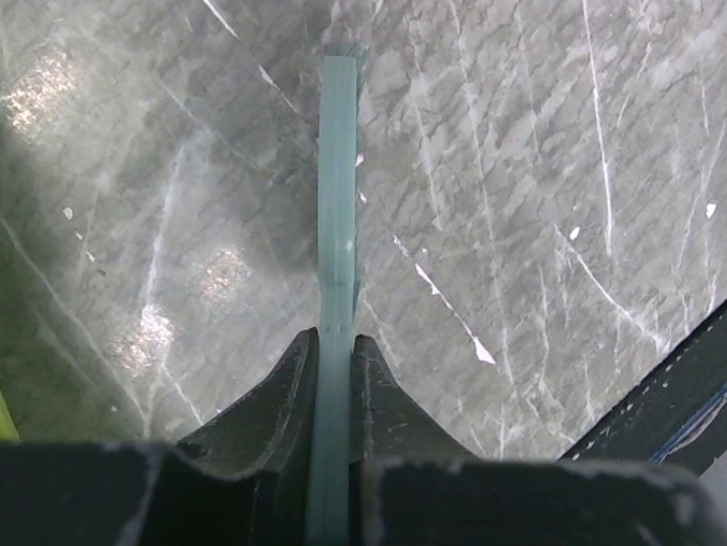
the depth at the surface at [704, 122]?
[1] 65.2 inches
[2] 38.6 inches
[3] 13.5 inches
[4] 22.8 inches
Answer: 3
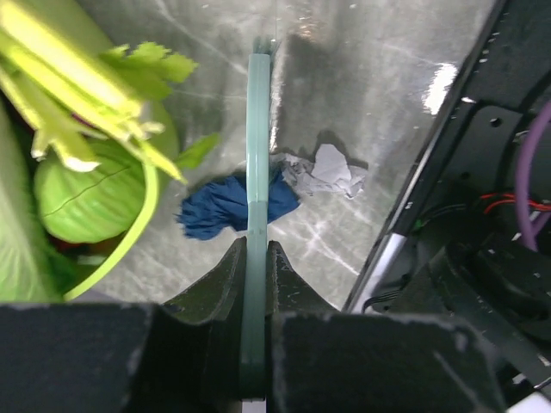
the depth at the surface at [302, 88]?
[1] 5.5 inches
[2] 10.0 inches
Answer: 2
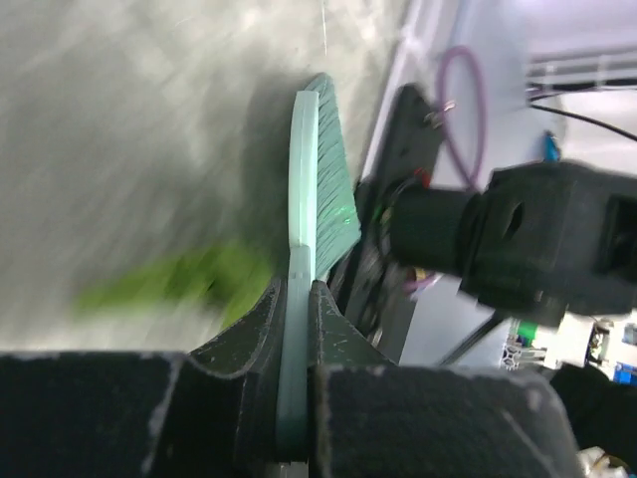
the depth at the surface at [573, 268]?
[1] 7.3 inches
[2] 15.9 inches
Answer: 1
